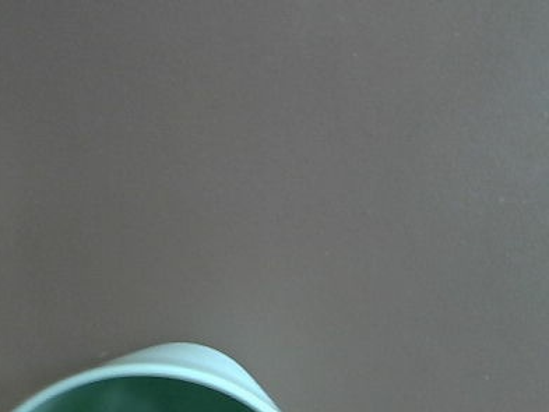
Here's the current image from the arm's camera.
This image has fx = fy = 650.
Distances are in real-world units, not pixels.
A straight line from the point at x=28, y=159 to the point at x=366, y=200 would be 11.2 cm long.
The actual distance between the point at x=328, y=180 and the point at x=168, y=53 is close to 6.8 cm.
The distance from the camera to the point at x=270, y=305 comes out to 21.1 cm.
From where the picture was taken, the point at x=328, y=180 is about 21.3 cm away.
